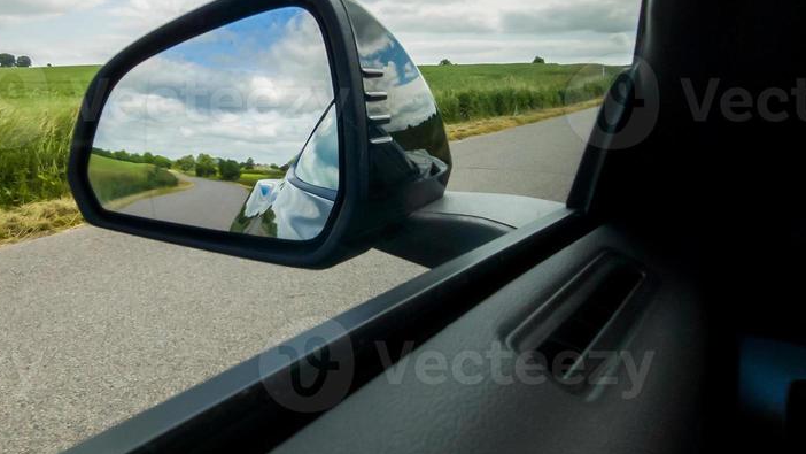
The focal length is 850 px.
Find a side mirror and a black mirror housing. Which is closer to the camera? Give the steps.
Side mirror: pixel (261, 129), depth: about 47.1 cm
Black mirror housing: pixel (366, 128), depth: about 39.6 cm
Compare the depths: 39.6 < 47.1
Answer: black mirror housing
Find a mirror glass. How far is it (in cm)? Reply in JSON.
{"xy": [225, 132], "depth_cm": 48.8}
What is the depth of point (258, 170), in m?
0.46
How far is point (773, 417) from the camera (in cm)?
37.9
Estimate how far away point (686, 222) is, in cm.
47.8
